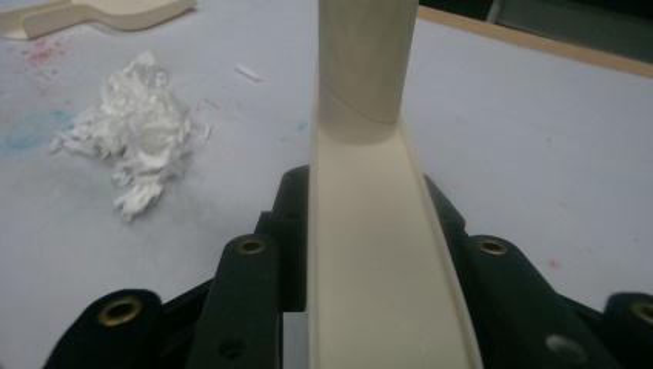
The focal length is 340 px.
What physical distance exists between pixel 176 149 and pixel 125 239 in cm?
8.0

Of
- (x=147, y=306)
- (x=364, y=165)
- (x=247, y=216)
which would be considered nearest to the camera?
(x=147, y=306)

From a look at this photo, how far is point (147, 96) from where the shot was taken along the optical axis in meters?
0.29

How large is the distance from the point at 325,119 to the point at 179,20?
392 mm

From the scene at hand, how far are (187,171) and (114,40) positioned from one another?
23.7 cm

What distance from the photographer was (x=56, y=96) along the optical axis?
29.6cm

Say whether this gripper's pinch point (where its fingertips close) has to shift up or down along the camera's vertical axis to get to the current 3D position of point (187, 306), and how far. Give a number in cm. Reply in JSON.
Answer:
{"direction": "down", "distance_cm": 1.8}

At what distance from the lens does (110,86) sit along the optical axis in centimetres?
29.8

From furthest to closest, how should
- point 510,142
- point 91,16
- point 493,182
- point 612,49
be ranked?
point 612,49, point 91,16, point 510,142, point 493,182

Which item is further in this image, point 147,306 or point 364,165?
point 364,165

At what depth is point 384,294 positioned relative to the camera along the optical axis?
6.6cm

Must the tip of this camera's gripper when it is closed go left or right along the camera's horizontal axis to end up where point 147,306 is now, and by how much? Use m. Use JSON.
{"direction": "left", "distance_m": 0.041}

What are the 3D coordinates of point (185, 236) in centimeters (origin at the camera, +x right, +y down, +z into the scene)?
(-8.6, 3.2, 20.5)

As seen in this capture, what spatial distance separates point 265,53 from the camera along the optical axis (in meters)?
0.36

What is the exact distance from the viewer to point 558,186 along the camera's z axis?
0.24 metres

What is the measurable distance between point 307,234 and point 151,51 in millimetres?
363

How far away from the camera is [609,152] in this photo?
0.884 ft

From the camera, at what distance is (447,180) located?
0.24 meters

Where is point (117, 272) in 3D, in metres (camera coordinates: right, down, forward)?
(-0.117, 0.050, 0.187)

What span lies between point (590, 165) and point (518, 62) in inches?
6.28

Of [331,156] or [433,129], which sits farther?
[433,129]

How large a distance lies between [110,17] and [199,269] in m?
0.34

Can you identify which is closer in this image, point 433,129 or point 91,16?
point 433,129

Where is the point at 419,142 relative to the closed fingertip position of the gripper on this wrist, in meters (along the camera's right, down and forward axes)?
(0.067, -0.041, 0.158)

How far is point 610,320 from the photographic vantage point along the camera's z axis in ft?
0.20

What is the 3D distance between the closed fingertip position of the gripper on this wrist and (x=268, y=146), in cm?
16.1

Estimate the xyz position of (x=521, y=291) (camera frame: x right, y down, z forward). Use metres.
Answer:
(0.035, 0.019, 0.060)
